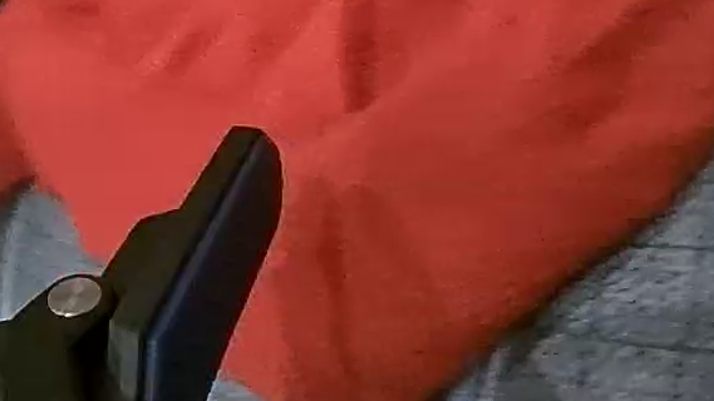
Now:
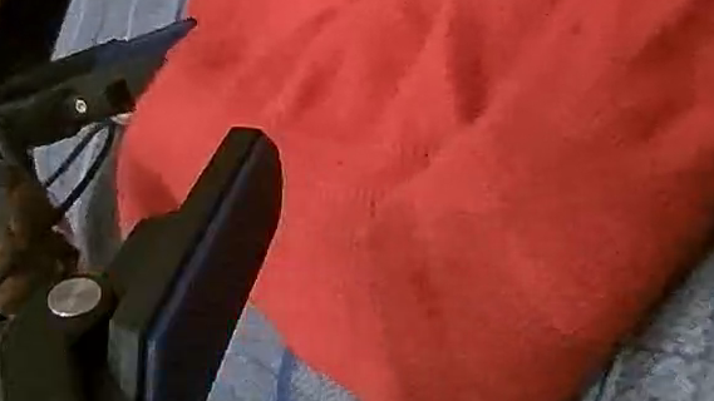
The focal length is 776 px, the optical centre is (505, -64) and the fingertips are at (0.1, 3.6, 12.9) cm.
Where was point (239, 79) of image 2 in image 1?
[107, 36]
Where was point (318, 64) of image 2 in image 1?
[194, 28]
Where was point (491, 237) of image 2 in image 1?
[399, 217]
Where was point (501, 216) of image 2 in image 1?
[414, 197]
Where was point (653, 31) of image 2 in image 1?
[597, 34]
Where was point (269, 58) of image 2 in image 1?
[138, 17]
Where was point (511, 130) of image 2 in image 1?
[432, 115]
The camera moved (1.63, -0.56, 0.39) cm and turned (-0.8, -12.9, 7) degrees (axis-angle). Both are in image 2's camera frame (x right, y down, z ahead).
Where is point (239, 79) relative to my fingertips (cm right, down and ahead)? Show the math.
In image 1: (107, 36)
Lens distortion: too large to triangulate
Depth by eye ≈ 24.0 cm
Right of the camera ≈ -8.7 cm
Down from the camera ≈ 4.7 cm
From the fingertips = (right, down, depth) - fingertips = (-8.7, 4.7, 24.0) - (0.1, 3.6, 12.9) = (-8.8, 1.1, 11.1) cm
If I closed now, would that point be between the fingertips? no
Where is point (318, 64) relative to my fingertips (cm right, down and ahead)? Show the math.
In image 1: (194, 28)
Lens distortion: too large to triangulate
Depth by eye ≈ 20.7 cm
Right of the camera ≈ -5.2 cm
Down from the camera ≈ 3.5 cm
From the fingertips = (right, down, depth) - fingertips = (-5.2, 3.5, 20.7) - (0.1, 3.6, 12.9) = (-5.3, -0.1, 7.8) cm
If I closed now, would that point be between the fingertips? no
